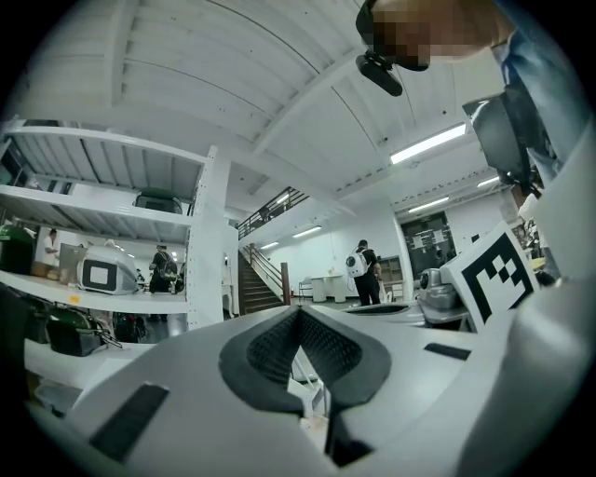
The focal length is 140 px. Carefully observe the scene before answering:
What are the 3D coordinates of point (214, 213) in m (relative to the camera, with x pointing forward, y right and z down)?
(1.112, -0.717, -0.218)

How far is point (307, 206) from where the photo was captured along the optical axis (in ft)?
11.665

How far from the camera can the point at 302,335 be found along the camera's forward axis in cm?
9.7

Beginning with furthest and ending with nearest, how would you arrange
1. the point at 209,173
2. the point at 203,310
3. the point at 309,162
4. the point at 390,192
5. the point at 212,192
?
the point at 390,192, the point at 309,162, the point at 212,192, the point at 203,310, the point at 209,173

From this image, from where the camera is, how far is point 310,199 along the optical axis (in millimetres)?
3306

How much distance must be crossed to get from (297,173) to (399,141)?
1707 mm

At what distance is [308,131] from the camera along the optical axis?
157.6 cm

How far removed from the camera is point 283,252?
5158 mm

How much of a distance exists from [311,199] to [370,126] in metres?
2.032

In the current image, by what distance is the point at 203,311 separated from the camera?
33.99 inches

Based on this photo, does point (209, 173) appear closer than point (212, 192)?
Yes

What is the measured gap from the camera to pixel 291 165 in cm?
214.3

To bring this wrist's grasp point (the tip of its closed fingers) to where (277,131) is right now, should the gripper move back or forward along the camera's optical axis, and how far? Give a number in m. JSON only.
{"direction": "forward", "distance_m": 1.256}

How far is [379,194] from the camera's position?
3.141 meters

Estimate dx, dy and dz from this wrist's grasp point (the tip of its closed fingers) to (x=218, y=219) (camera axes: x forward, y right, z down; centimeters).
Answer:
(101.5, -69.3, -22.3)

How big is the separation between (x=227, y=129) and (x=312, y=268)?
159.03 inches

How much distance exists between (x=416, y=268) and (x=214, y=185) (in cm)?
599.2

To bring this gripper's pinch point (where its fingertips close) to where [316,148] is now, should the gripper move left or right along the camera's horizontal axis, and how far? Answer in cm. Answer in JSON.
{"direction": "right", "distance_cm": 26.7}

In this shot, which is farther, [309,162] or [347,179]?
[347,179]

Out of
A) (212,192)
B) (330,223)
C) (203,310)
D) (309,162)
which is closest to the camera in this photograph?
(203,310)

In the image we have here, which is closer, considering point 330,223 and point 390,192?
point 390,192

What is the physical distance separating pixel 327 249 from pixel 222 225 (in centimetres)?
347.3

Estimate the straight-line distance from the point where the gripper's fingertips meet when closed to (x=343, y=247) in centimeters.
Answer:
402.2

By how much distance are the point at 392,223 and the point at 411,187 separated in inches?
40.40

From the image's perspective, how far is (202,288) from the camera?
2.979 feet

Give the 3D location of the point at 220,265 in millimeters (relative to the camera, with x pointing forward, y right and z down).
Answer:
(1051, -624, 212)

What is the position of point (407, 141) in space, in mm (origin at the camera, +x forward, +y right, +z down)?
(1468, 1570, -1400)
